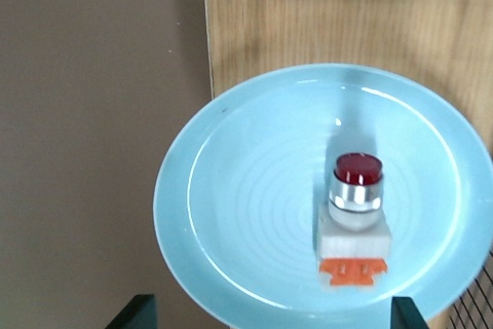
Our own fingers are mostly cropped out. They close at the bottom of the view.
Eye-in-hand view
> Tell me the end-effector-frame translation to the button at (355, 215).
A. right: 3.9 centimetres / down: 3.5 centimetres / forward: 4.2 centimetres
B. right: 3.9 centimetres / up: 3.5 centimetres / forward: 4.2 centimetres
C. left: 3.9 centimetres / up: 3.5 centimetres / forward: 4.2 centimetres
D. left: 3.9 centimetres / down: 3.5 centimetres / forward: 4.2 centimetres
B. right: 3.9 centimetres / up: 3.5 centimetres / forward: 4.2 centimetres
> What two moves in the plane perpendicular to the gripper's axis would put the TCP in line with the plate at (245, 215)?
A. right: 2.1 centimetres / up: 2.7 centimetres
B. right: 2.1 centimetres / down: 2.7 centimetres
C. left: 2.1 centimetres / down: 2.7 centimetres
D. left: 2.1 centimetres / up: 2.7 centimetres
D. left: 2.1 centimetres / up: 2.7 centimetres
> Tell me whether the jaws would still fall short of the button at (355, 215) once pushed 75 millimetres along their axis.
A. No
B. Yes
A. No
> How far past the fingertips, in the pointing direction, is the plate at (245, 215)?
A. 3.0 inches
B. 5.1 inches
A. 3.0 inches
